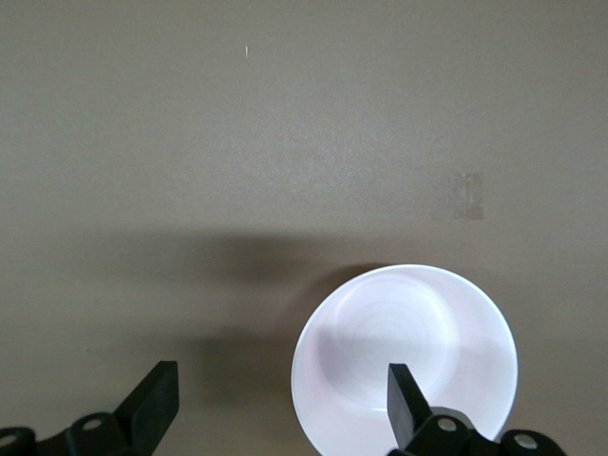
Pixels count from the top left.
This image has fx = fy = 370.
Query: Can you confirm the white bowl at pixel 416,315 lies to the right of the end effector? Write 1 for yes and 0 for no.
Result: 1
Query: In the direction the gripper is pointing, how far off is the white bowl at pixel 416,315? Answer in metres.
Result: 0.065 metres.
